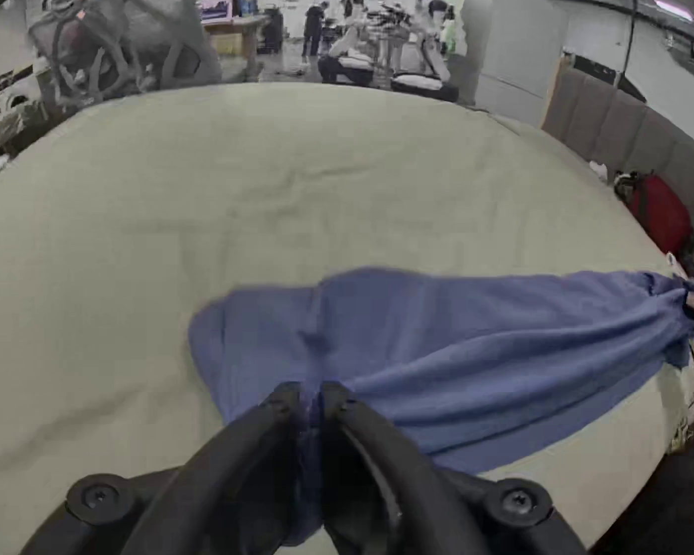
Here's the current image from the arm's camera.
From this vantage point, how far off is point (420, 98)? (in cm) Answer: About 86.7 centimeters.
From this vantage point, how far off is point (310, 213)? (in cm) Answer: About 29.1 centimeters.
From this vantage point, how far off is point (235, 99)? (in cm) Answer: About 60.8 centimeters.
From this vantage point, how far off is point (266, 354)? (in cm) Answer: About 16.9 centimeters.
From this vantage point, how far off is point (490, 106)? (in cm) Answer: About 263.3 centimeters.
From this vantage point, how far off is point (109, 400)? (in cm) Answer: About 13.0 centimeters.
